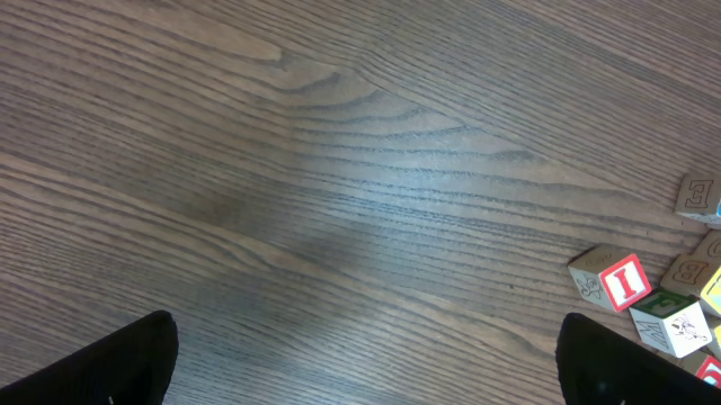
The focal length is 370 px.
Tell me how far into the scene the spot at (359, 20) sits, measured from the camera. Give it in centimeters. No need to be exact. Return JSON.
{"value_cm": 24}
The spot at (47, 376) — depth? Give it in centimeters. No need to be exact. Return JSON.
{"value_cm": 6}
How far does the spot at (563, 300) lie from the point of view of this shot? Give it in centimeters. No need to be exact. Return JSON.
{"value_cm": 27}
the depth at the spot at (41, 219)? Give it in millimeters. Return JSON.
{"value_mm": 222}
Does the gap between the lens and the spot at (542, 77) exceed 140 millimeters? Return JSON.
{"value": true}
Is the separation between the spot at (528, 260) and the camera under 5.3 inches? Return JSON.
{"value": false}
